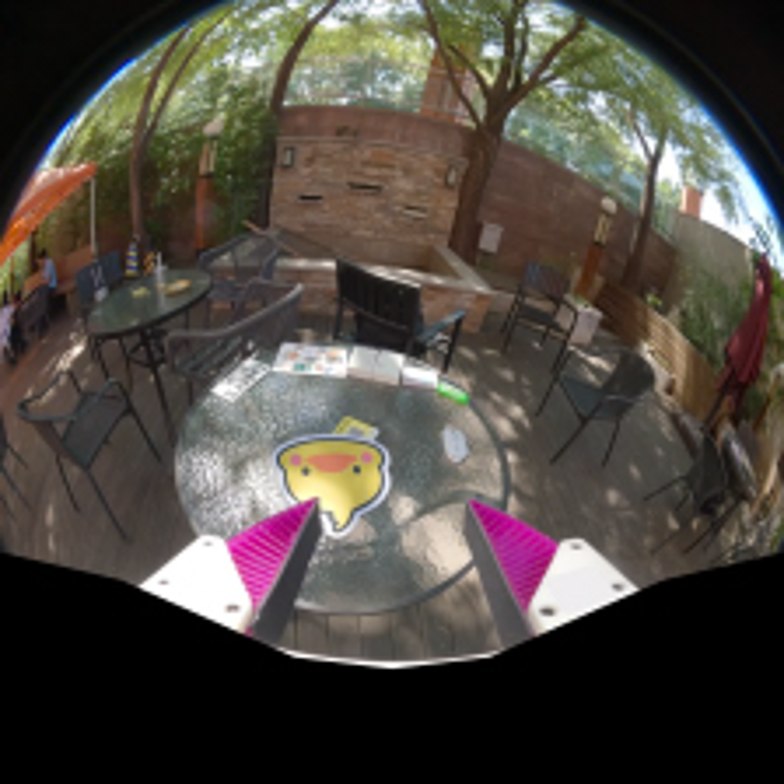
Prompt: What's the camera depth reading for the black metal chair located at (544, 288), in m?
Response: 2.736

